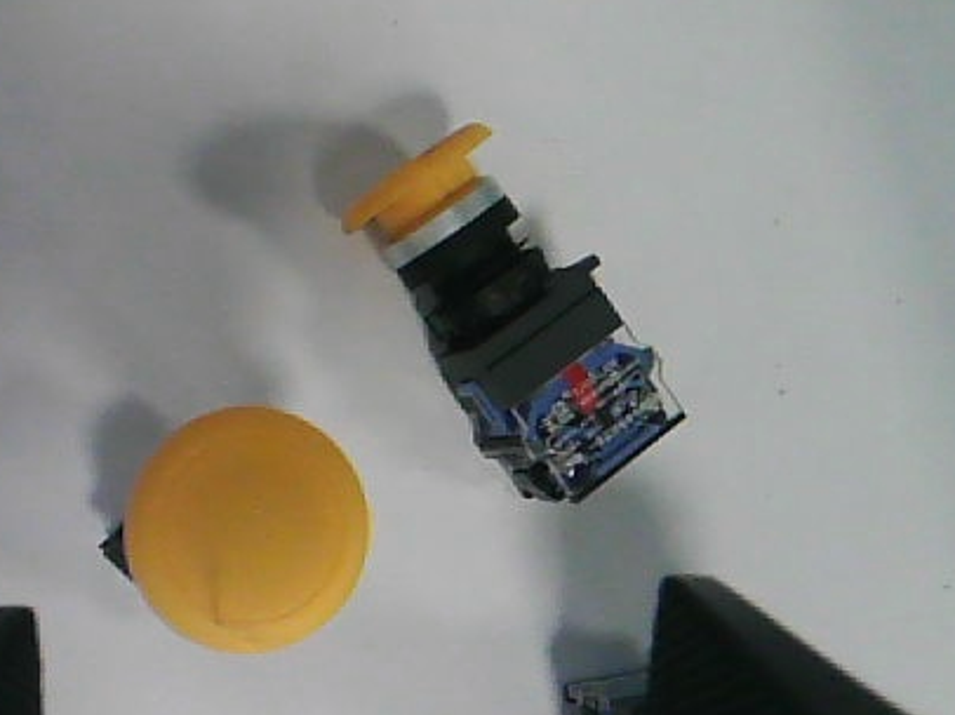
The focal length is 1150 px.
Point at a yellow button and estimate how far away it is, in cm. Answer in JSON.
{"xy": [245, 523], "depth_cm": 18.3}
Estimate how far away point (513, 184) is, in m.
0.291
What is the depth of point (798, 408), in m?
0.302
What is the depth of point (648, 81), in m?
0.303
